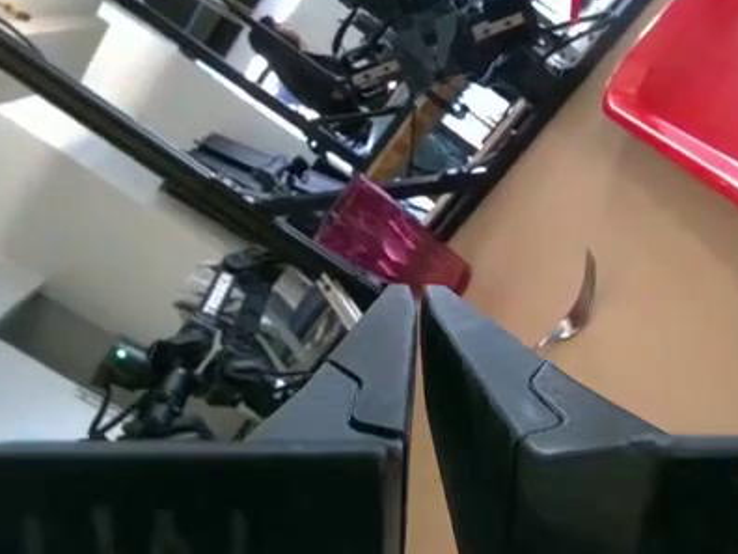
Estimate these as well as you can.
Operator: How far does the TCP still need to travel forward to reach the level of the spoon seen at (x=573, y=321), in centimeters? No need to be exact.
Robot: 28
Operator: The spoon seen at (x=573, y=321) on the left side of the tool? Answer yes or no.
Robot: no
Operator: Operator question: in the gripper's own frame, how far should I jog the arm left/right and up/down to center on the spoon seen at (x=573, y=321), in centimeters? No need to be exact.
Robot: right by 13, down by 16
